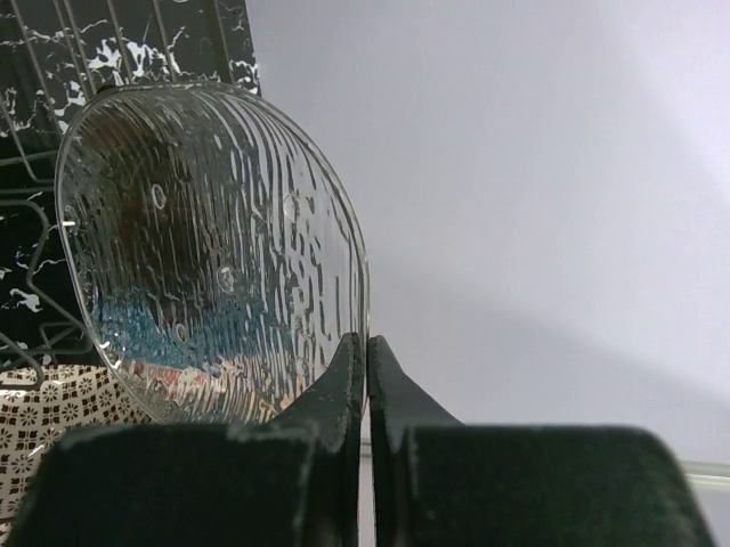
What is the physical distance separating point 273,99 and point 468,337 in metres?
0.457

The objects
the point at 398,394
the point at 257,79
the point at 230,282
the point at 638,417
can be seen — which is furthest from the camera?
the point at 638,417

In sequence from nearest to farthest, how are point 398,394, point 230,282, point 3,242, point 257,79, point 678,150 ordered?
point 398,394 → point 230,282 → point 3,242 → point 678,150 → point 257,79

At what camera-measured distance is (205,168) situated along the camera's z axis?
176 mm

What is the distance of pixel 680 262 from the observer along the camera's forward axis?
0.583m

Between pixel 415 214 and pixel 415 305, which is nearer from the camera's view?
pixel 415 214

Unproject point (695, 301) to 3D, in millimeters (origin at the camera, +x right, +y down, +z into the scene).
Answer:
(441, 31, 599)

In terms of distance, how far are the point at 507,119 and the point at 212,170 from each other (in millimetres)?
480

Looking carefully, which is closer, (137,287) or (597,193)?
(137,287)

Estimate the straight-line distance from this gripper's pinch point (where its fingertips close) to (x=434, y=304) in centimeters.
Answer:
55.3

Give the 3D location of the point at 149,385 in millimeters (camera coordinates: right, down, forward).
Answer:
(-102, 50, 206)

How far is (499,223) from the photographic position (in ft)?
2.031

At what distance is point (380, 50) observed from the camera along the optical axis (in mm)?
565

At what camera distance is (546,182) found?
0.583 meters

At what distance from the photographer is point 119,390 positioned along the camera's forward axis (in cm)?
27.7

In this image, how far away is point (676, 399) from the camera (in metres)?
0.662

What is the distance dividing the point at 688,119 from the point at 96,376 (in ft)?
2.115

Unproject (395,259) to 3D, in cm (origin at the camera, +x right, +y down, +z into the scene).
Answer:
(3.9, -2.9, 67.7)

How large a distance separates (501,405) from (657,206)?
37.9 centimetres

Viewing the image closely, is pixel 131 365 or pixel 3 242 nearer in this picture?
pixel 131 365

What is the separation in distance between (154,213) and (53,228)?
174 mm

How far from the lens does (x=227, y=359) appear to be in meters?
0.197

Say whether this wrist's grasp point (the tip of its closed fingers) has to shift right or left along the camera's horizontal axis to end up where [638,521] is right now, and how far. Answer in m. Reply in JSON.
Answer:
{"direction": "right", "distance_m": 0.019}

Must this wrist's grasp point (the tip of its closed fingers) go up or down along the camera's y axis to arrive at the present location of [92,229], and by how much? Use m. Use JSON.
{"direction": "up", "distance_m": 0.041}

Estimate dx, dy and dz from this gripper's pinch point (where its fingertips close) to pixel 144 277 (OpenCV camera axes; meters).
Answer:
(-0.098, -0.020, 0.048)

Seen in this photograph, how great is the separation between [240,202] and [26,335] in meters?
0.215

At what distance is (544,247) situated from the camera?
617mm
